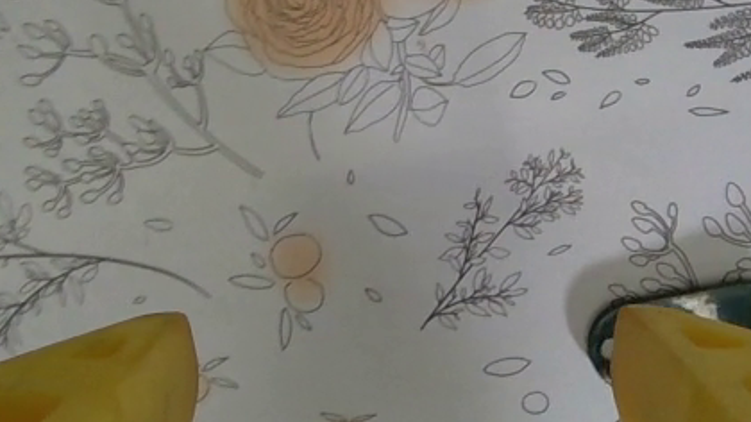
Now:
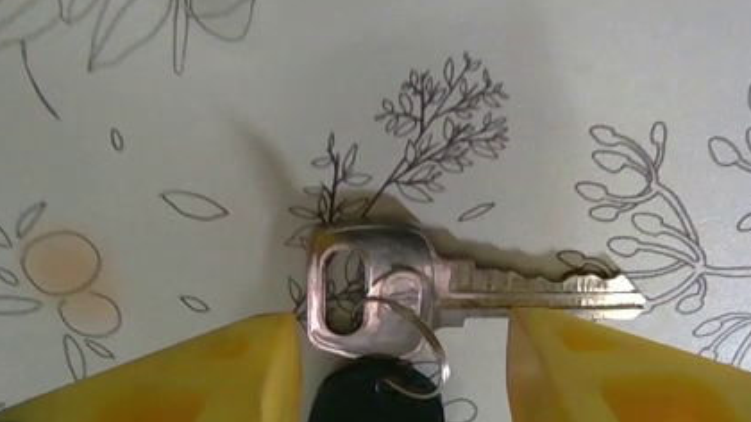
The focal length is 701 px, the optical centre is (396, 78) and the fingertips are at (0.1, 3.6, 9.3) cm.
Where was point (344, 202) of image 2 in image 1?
[479, 234]
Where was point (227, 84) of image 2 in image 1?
[423, 151]
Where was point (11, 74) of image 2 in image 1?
[299, 130]
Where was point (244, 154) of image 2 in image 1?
[423, 195]
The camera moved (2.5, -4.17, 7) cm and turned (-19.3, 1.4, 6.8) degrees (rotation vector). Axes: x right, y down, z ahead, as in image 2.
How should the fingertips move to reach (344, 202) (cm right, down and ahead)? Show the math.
Same point in image 1: (479, 234)
Lens distortion: small
Corrected for the turn = (479, 234) rotated by (19.3, -1.4, -6.8) degrees = (464, -14)
Disparity in y = -14 - 202 = -216 px
Pixels from centre = -14 - 78 = -92 px
Depth = (focal length × move down - pixels from centre × move ahead) / disparity = (701 × (-4.17) - (-92) × 7) / (-216) = (-2923.17 - (-644)) / (-216) = -2279.17 / (-216) = 10.6 cm
Right of the camera = (x - centre x) × depth / focal length = (344 - 396) × 10.6 / 701 = -0.8 cm
Down from the camera = (y - centre y) × depth / focal length = (202 - 78) × 10.6 / 701 = 1.9 cm
Offset = (right, down, depth) - fingertips = (-0.8, 1.9, 10.6) - (0.1, 3.6, 9.3) = (-0.9, -1.7, 1.3) cm
Would the fingertips close on that exact spot? no
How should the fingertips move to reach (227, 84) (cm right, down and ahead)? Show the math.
Same point in image 1: (423, 151)
Lens distortion: small
Corrected for the turn = (423, 151) rotated by (19.3, -1.4, -6.8) degrees = (400, -91)
Disparity in y = -91 - 84 = -175 px
Pixels from centre = -91 - 78 = -169 px
Depth = (focal length × move down - pixels from centre × move ahead) / disparity = (701 × (-4.17) - (-169) × 7) / (-175) = (-2923.17 - (-1183)) / (-175) = -1740.17 / (-175) = 9.9 cm
Right of the camera = (x - centre x) × depth / focal length = (227 - 396) × 9.9 / 701 = -2.4 cm
Down from the camera = (y - centre y) × depth / focal length = (84 - 78) × 9.9 / 701 = 0.1 cm
Offset = (right, down, depth) - fingertips = (-2.4, 0.1, 9.9) - (0.1, 3.6, 9.3) = (-2.5, -3.5, 0.6) cm
Would the fingertips close on that exact spot? no
